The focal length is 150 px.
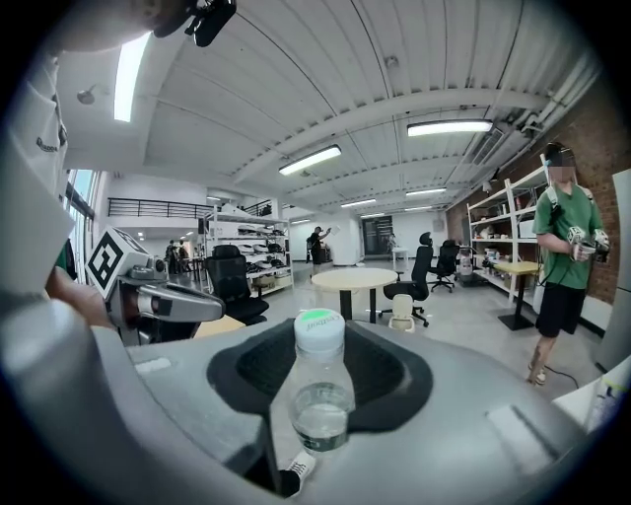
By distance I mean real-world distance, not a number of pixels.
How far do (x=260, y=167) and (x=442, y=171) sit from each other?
4.392 meters

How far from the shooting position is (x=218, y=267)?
59.37 inches

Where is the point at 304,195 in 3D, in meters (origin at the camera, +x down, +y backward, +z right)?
(-1.753, -4.645, -0.549)

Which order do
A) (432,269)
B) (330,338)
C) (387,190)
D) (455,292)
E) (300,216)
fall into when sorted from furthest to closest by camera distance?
(300,216)
(387,190)
(432,269)
(455,292)
(330,338)

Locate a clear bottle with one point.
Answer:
(318, 391)

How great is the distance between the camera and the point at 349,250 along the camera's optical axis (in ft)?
17.371

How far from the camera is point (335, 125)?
1652mm

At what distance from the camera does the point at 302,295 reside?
3362mm

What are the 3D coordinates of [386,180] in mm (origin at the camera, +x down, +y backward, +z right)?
(-1997, -3893, 1907)

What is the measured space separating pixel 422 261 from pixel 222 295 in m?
2.473

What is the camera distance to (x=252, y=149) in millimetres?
2166

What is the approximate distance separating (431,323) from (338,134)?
9.995 ft

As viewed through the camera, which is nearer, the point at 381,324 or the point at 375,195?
the point at 381,324

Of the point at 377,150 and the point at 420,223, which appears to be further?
the point at 420,223

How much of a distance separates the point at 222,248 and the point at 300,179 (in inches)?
107.74

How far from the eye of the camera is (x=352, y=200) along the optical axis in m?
5.346

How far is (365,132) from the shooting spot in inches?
77.52

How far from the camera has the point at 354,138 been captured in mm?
2133
